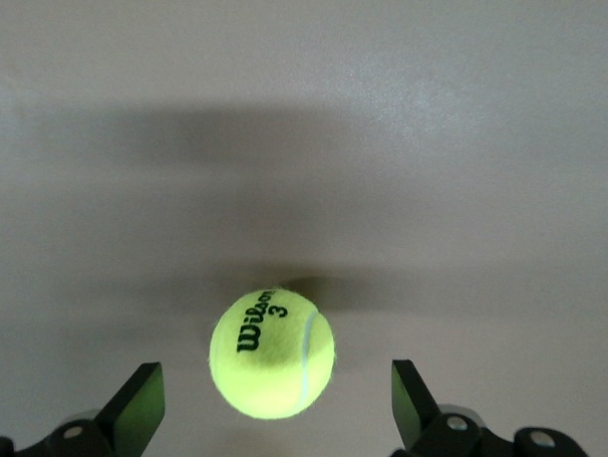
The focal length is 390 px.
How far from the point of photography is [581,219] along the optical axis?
224 mm

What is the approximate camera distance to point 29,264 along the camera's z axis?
0.237 meters

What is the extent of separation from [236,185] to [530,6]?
7.04 inches

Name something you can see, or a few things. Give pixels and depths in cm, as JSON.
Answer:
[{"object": "yellow-green tennis ball", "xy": [272, 354], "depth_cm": 18.8}]

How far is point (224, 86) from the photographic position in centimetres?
20.7

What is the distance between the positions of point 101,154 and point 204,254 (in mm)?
81

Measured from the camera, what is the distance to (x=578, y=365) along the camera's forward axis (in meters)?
0.250

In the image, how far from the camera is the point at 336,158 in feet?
0.711

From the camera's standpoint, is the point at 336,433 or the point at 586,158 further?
the point at 336,433

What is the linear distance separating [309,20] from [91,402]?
0.911 ft

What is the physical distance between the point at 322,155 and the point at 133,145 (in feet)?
0.347

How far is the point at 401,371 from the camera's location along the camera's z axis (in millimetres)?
138

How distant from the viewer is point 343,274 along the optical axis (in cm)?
23.6

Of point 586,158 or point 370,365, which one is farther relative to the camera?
point 370,365

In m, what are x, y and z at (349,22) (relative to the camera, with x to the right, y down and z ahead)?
(0.023, -0.106, 0.198)

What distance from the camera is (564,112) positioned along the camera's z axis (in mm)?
208

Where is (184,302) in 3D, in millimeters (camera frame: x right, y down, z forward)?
(-75, 46, 242)

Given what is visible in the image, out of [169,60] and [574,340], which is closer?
[169,60]
